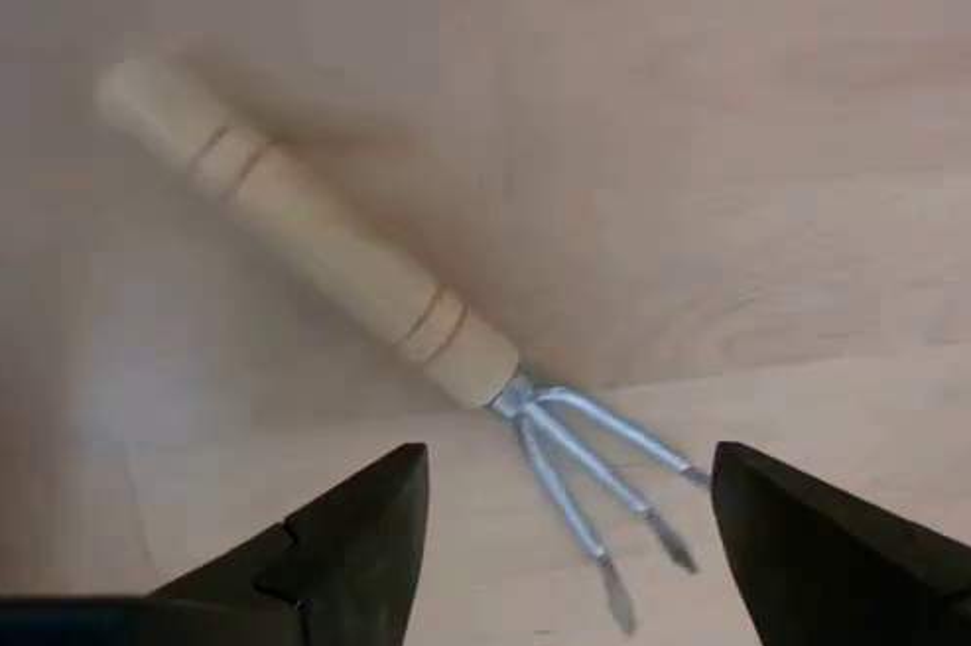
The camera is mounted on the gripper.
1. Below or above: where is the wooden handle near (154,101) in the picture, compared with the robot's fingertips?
The wooden handle near (154,101) appears above the robot's fingertips in the picture.
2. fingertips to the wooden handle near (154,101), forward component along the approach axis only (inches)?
Approx. 1.6 inches.
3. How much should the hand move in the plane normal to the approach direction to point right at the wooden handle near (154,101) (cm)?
It's 8.1 centimetres left and 5.9 centimetres up in the gripper's frame.
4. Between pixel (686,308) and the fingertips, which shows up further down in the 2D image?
The fingertips are further down in the 2D image.
